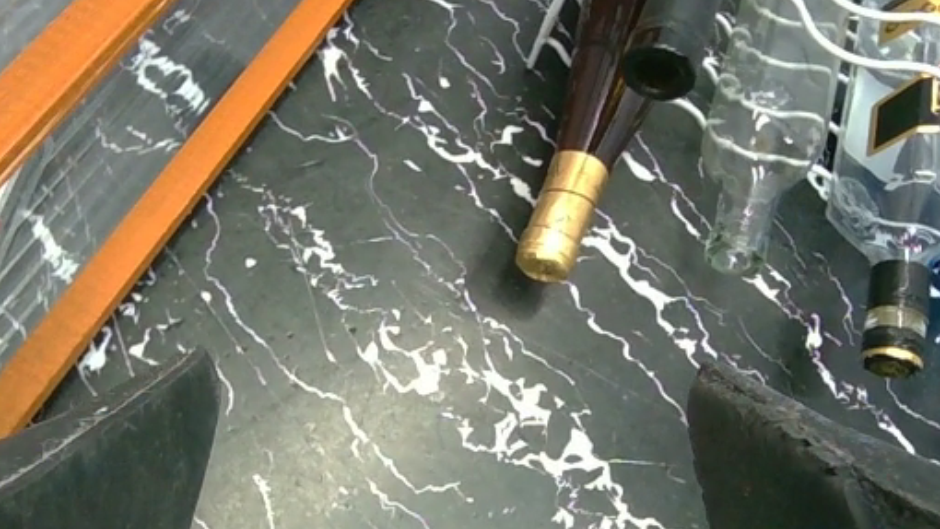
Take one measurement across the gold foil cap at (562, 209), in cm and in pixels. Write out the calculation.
Real span ≈ 6.7 cm
Edge pixels: (537, 278), (584, 154)
Span in pixels = √((584 − 537)² + (278 − 154)²) = 133 px
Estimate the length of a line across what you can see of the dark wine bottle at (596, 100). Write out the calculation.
Real span ≈ 4.3 cm
Edge pixels: (565, 93), (644, 113)
Span in pixels = √((644 − 565)² + (113 − 93)²) = 81 px
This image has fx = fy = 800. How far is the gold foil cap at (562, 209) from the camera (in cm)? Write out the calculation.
Depth = focal length × real span / span in pixels = 800 × 6.7 / 133 = 40.3 cm
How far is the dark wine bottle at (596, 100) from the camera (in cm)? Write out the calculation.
Depth = focal length × real span / span in pixels = 800 × 4.3 / 81 = 42.5 cm
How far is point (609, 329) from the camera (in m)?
0.421
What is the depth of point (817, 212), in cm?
48.3
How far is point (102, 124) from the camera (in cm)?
39.7
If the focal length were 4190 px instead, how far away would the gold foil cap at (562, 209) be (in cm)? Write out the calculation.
Depth = focal length × real span / span in pixels = 4190 × 6.7 / 133 = 211.1 cm
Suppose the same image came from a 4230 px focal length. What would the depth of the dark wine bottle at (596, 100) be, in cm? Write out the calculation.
Depth = focal length × real span / span in pixels = 4230 × 4.3 / 81 = 224.6 cm
